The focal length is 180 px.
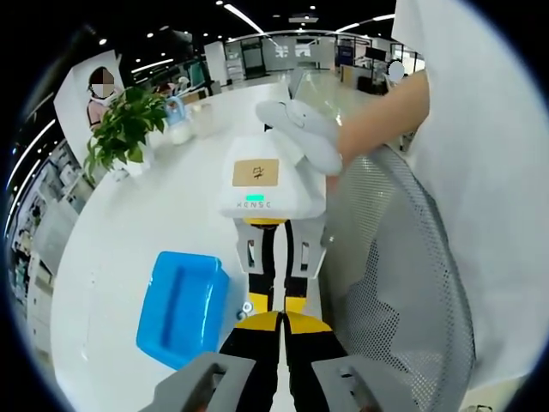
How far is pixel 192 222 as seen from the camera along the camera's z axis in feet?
1.145

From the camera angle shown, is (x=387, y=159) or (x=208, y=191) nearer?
(x=387, y=159)

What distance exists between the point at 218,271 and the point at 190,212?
0.202m

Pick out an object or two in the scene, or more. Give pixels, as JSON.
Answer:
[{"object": "tiny ring-shaped washer", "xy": [246, 305]}]

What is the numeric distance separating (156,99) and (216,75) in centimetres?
536.6

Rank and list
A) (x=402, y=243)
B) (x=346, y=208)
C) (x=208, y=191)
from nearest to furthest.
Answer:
1. (x=402, y=243)
2. (x=346, y=208)
3. (x=208, y=191)

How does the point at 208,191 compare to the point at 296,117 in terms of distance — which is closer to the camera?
the point at 296,117

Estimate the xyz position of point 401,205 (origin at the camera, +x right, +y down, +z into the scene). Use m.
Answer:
(0.144, -0.023, 0.188)

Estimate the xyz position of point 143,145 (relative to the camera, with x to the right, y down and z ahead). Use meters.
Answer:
(-0.506, -0.283, 0.456)

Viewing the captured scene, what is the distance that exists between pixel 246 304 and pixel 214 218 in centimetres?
18.7

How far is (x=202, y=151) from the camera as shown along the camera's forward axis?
531 millimetres

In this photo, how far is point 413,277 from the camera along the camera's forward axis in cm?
16.5

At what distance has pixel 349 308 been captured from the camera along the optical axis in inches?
9.33

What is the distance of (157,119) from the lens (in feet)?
1.476

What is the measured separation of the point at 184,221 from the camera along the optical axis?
1.158 feet

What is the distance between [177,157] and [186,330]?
56.7 centimetres

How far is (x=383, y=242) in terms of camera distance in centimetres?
22.2

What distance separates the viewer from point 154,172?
51.1 centimetres
